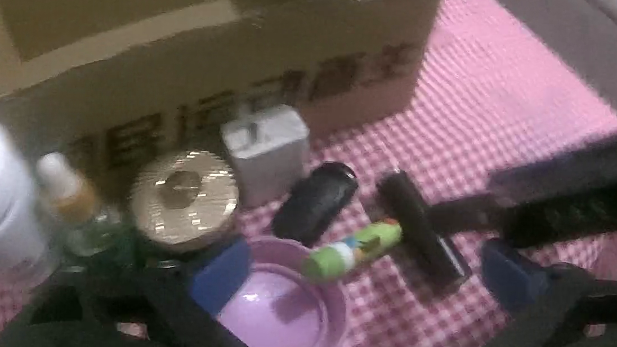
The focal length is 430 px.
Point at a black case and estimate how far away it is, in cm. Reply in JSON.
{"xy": [315, 203], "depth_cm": 23.8}
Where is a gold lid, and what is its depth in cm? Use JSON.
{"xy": [186, 203], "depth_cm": 18.9}
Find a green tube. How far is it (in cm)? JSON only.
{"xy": [353, 256], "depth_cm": 19.7}
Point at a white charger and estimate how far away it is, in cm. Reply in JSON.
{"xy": [266, 150], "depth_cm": 21.7}
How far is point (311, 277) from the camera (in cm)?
19.2
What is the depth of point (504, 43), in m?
0.40
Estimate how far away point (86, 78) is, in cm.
14.9
